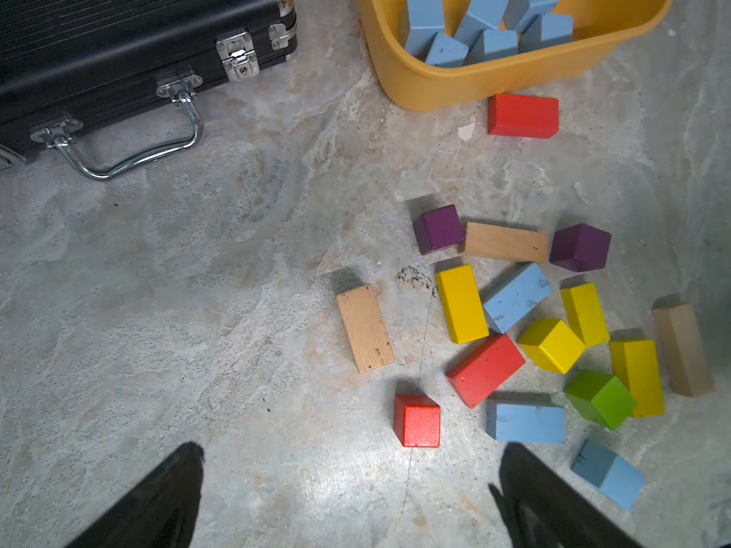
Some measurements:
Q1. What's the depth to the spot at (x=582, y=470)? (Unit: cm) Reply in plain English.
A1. The spot at (x=582, y=470) sits 26.9 cm from the camera.

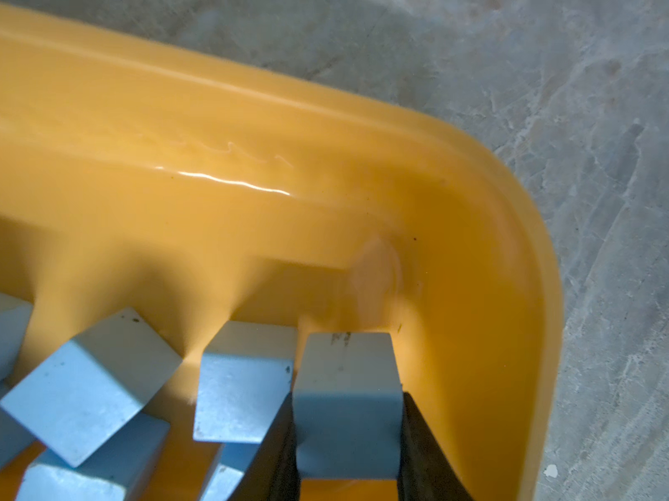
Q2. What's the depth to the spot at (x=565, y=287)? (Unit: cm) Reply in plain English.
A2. The spot at (x=565, y=287) sits 14.8 cm from the camera.

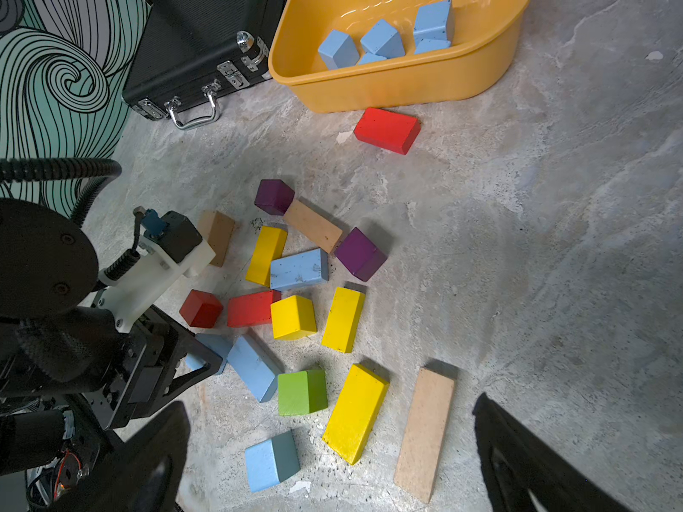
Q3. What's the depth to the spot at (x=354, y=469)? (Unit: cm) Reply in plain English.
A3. The spot at (x=354, y=469) sits 22.7 cm from the camera.

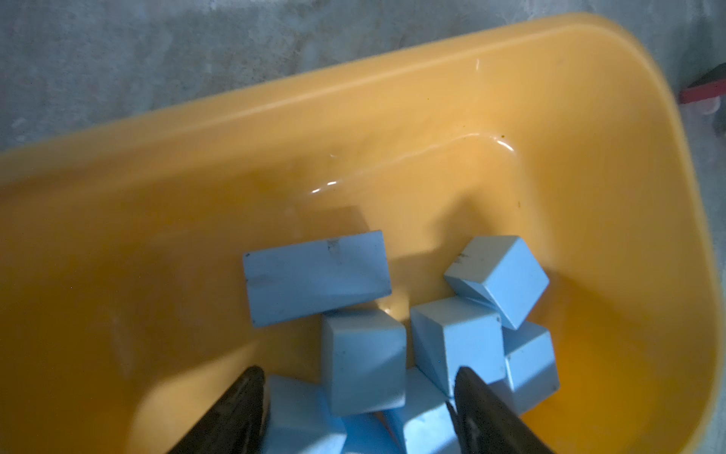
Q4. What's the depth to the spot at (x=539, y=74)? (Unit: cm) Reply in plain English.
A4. The spot at (x=539, y=74) sits 11.4 cm from the camera.

